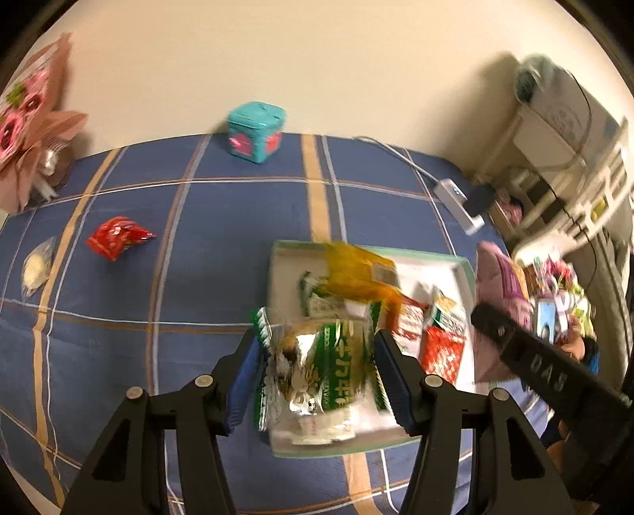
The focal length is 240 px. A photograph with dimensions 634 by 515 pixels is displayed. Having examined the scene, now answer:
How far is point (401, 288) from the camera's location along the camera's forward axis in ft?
0.997

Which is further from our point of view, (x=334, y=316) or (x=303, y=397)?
(x=334, y=316)

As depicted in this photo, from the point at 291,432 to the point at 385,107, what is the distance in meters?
0.556

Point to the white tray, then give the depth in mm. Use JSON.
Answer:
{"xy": [285, 258], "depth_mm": 289}

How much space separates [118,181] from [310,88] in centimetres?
38.7

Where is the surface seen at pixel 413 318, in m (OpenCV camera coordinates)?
(0.111, 0.054, 0.259)

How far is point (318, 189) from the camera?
0.360m

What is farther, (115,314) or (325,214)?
(325,214)

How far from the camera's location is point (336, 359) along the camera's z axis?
0.103 m

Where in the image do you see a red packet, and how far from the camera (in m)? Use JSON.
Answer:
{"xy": [117, 237], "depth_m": 0.221}

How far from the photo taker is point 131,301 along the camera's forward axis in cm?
22.8

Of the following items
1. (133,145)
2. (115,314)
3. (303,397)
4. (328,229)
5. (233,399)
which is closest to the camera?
(233,399)

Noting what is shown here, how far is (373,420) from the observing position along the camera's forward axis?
0.220 meters

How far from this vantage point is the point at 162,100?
0.304 m

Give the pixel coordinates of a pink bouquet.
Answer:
(28,131)

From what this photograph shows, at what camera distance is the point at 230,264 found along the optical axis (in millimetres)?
276

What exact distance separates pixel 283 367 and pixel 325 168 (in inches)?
14.34

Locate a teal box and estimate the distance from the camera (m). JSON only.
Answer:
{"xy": [256, 133], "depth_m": 0.314}

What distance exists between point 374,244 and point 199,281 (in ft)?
0.764

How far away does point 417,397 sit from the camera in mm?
67

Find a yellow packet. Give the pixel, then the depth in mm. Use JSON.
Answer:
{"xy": [357, 269], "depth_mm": 227}

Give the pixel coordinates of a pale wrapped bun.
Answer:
(36, 269)

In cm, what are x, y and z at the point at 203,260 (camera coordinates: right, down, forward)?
(-13.5, -1.3, 27.1)
